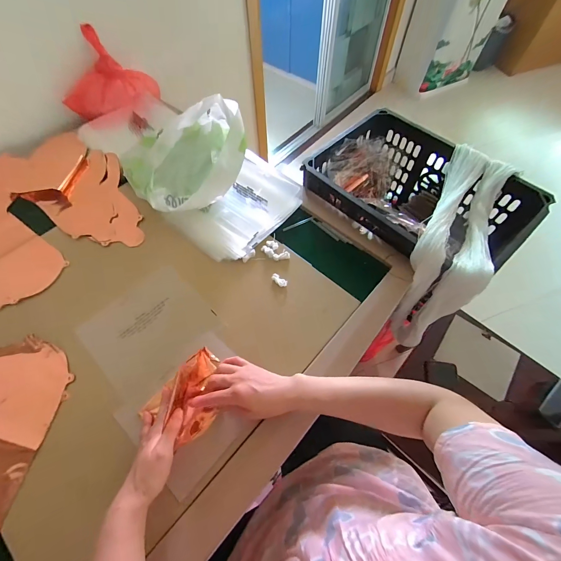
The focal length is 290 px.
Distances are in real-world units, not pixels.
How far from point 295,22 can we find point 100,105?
1.98 m

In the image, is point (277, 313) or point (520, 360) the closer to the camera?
point (277, 313)

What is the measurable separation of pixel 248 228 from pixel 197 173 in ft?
0.58

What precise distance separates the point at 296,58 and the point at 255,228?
227.7 centimetres

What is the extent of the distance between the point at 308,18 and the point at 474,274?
2364 mm

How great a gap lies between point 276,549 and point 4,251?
29.11 inches

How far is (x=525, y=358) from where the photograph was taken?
32.44 inches

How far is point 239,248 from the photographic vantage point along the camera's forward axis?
589mm

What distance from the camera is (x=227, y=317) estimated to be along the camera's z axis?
1.728 feet

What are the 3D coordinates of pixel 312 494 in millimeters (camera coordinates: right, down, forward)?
(49, 328, 444)

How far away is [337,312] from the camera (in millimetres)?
519

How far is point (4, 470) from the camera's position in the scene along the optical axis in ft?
1.37

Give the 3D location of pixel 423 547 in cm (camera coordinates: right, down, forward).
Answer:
(12.6, 23.6, 25.6)

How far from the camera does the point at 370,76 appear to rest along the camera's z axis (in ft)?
7.42

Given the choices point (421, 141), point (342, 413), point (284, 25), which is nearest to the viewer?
point (342, 413)

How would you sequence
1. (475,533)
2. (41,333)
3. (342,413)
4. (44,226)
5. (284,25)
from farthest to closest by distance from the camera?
(284,25)
(44,226)
(41,333)
(342,413)
(475,533)

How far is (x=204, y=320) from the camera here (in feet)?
1.73

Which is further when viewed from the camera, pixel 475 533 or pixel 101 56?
pixel 101 56

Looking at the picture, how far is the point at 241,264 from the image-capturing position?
577 mm

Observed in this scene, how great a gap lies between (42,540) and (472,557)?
0.51 meters

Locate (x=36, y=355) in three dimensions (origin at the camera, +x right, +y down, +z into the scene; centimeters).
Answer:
(-41.2, 12.7, 48.9)

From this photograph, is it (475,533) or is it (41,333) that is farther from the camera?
(41,333)

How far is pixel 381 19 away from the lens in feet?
6.41
